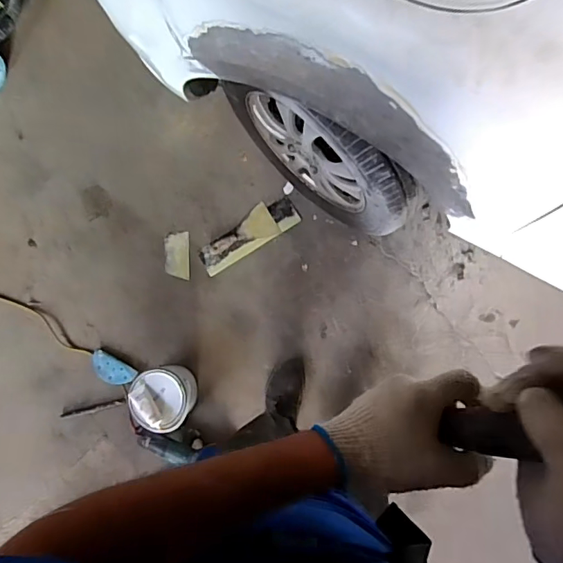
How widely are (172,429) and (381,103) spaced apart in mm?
913

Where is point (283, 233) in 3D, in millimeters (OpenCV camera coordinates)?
(4, -135, 1390)

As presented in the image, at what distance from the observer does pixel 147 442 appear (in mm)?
1282

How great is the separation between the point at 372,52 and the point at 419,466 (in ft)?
1.801

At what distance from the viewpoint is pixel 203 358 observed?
1.326 m

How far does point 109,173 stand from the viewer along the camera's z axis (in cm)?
143.5

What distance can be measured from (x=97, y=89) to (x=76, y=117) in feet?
0.366

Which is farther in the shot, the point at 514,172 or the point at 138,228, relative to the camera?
the point at 138,228

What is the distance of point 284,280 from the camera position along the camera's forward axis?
1379 mm

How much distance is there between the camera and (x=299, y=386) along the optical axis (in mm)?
1303

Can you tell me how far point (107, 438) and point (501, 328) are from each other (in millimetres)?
1126

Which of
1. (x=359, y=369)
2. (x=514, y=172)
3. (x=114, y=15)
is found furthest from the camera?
(x=359, y=369)

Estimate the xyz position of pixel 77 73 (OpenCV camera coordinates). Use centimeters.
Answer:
(-64.6, -65.6, 151.1)

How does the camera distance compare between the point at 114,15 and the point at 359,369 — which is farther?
the point at 359,369

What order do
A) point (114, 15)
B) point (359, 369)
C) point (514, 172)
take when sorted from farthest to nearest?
point (359, 369)
point (114, 15)
point (514, 172)

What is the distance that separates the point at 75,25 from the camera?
4.993ft

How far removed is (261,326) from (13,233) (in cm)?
80.1

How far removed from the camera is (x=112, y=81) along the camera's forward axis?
4.935ft

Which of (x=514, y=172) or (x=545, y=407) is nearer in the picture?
(x=545, y=407)

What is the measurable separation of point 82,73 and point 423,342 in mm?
1319

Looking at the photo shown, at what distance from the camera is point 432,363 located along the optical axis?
51.83 inches

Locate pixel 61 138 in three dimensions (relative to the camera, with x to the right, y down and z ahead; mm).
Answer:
(-675, -436, 1454)

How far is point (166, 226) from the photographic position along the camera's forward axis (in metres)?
1.402
